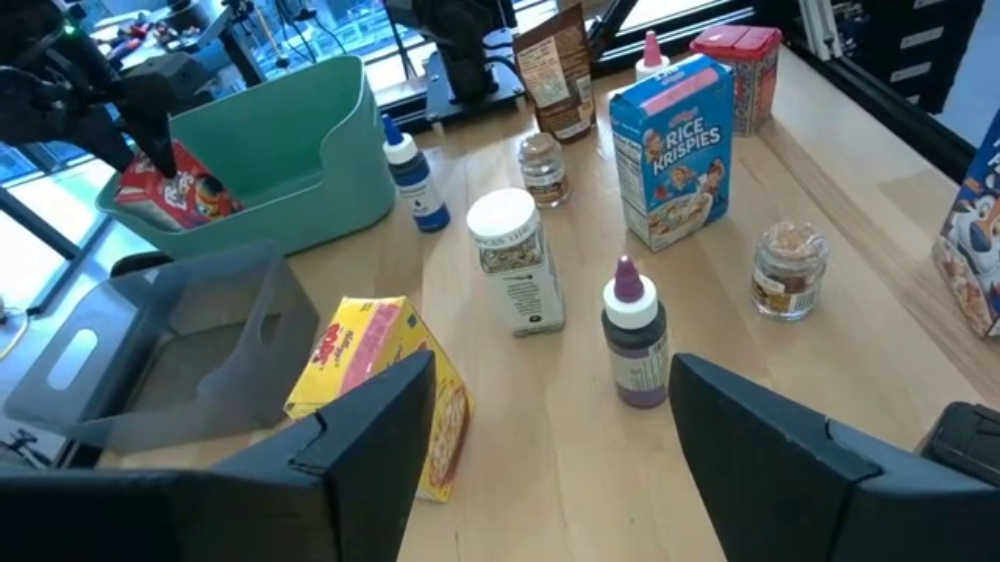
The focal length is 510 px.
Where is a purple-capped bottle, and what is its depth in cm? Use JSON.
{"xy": [633, 317], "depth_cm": 26.3}
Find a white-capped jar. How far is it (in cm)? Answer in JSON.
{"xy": [502, 219], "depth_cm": 31.8}
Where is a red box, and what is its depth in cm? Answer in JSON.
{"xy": [741, 46], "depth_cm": 42.7}
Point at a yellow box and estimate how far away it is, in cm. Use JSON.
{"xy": [377, 333], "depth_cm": 25.9}
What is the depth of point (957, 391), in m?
0.281
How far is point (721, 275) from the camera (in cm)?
37.8
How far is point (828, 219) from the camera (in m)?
0.384
